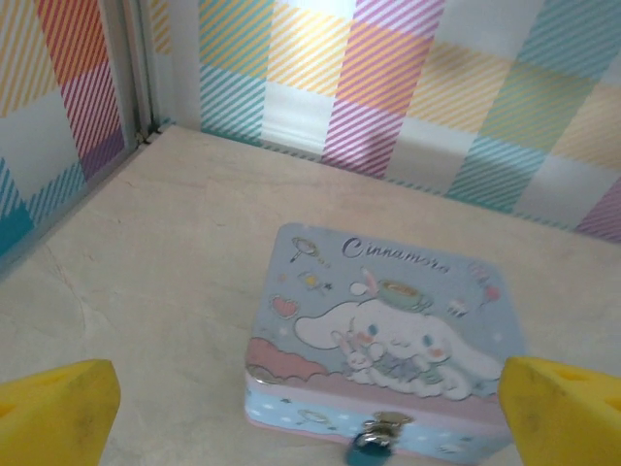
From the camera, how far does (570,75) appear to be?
39.4 centimetres

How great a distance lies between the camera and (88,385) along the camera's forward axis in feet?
0.269

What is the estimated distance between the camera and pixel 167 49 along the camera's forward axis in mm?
472

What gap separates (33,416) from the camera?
6.6 centimetres

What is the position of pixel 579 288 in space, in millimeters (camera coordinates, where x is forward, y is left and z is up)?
(404, -294, -58)

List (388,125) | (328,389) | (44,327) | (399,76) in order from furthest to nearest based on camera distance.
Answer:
(388,125) → (399,76) → (44,327) → (328,389)

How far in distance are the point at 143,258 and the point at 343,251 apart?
0.604ft

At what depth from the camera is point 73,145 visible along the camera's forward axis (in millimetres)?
432

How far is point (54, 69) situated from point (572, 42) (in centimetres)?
51.9

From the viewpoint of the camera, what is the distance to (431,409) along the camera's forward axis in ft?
0.674

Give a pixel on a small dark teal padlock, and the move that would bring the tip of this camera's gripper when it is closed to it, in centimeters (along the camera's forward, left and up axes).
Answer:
(372,448), offset (13.8, -4.0, -9.5)

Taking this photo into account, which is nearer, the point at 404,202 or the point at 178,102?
the point at 404,202

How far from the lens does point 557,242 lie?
0.456 meters

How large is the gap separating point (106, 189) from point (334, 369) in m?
0.314

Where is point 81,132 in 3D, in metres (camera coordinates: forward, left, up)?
(0.440, 0.260, 0.119)

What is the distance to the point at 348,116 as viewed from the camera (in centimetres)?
47.4

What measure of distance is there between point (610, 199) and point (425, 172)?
226mm

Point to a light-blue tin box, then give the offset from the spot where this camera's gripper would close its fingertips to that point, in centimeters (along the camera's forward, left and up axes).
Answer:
(388,311), offset (15.5, -5.4, -1.5)

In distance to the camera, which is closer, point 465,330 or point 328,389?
point 328,389
